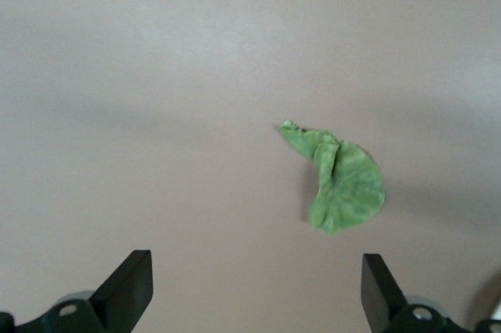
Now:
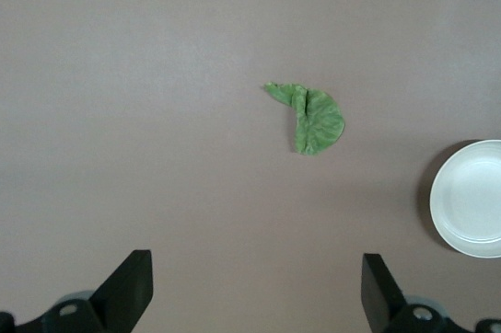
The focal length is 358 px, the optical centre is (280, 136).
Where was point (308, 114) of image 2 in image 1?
[335, 178]
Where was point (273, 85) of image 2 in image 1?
[292, 127]
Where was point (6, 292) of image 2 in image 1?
out of view
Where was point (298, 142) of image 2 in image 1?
[315, 215]
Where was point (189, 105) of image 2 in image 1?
[172, 133]
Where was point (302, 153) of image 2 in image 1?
[317, 228]
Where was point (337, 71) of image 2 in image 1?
[389, 123]
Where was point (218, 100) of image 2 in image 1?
[213, 134]
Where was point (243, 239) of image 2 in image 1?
[220, 317]
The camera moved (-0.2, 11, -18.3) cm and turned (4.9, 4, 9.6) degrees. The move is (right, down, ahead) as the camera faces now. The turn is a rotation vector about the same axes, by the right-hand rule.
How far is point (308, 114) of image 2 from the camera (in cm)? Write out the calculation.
Same point in image 1: (335, 178)
Lens distortion: small
Corrected for the turn = (335, 178) rotated by (-4.9, -4, -9.6) degrees = (319, 201)
Shift in y = 201 - 114 = 87 px
Pixels from centre = 201 - 136 = 65 px
Depth = (focal length · move down - pixels from centre · move ahead) / shift = (358 · 11 - 65 · (-18.3)) / 87 = (3938 - (-1189.5)) / 87 = 5127.5 / 87 = 58.9 cm
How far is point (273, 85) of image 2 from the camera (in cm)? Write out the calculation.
Same point in image 1: (292, 127)
Lens distortion: small
Corrected for the turn = (292, 127) rotated by (-4.9, -4, -9.6) degrees = (268, 158)
Shift in y = 158 - 85 = 73 px
Pixels from centre = 158 - 136 = 22 px
Depth = (focal length · move down - pixels from centre · move ahead) / shift = (358 · 11 - 22 · (-18.3)) / 73 = (3938 - (-402.6)) / 73 = 4340.6 / 73 = 59.5 cm
